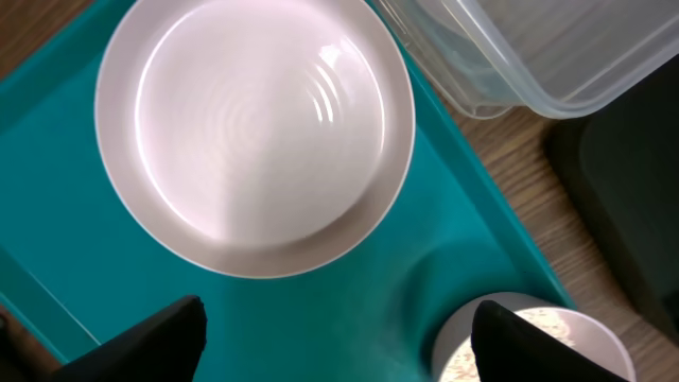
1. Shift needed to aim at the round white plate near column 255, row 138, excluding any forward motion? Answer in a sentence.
Before approaching the round white plate, the arm must first move 52 mm left and 8 mm up.
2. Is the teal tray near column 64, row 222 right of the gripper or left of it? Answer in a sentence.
From the hand's current position, the teal tray is to the left.
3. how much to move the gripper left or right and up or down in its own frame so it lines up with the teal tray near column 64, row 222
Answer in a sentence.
To center the teal tray near column 64, row 222 on the tool axis, the gripper moves 192 mm left and 52 mm down.
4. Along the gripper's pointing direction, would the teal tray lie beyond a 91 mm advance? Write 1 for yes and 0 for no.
1
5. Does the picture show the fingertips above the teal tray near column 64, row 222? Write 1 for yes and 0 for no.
0.
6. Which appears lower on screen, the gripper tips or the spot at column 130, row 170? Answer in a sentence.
In the picture, the gripper tips appear lower than the spot at column 130, row 170.
